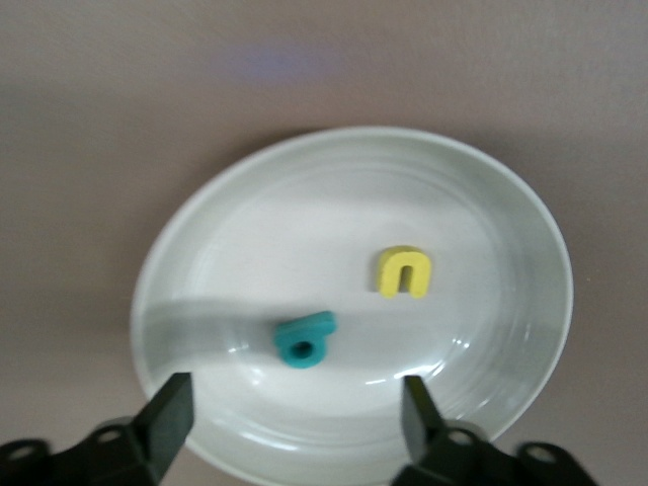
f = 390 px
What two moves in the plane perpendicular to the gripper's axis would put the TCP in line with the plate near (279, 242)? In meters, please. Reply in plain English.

Aligning the claw with the plate near (279, 242) in the tool frame takes 0.010 meters to the left and 0.059 meters up.

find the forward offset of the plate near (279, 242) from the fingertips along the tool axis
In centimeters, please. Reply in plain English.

Moving straight along its axis, the tool tip reaches the level of the plate near (279, 242) after 2.1 centimeters.

